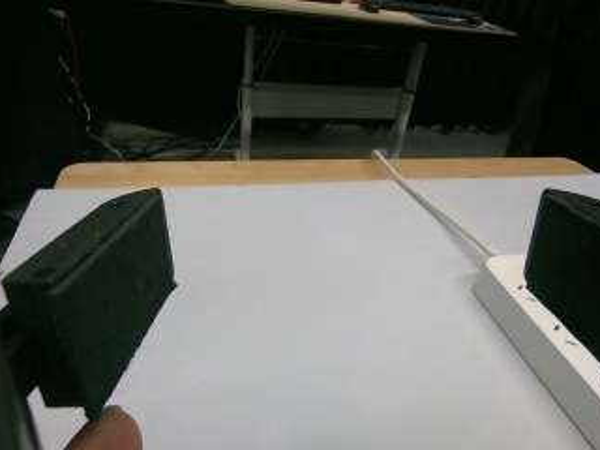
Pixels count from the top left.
Along the camera's viewing axis, pixel (x=270, y=139) is 2336mm out.
Measured from the camera, the power strip near (x=569, y=360) is 263mm away.
A straight line from the power strip near (x=569, y=360) to pixel (x=259, y=102) would be 1773mm long.
Of pixel (x=430, y=269) and pixel (x=152, y=336), the lower depth value goes to pixel (x=152, y=336).
Looking through the camera, pixel (x=512, y=74) is about 2731mm away.
